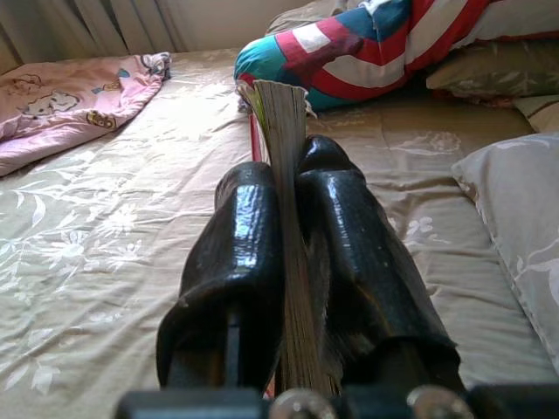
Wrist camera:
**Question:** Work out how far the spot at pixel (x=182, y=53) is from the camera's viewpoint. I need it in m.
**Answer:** 1.361 metres

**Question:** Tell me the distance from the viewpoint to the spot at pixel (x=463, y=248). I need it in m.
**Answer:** 0.525 metres

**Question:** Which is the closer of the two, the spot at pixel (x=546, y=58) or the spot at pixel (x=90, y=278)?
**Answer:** The spot at pixel (x=90, y=278)

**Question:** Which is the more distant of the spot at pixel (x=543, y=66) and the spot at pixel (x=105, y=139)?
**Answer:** The spot at pixel (x=105, y=139)

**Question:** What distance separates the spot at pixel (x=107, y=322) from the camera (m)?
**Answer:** 0.504 metres

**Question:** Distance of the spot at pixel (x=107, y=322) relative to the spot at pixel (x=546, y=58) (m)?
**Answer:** 0.933 metres

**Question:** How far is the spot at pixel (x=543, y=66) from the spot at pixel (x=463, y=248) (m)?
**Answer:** 0.465 metres

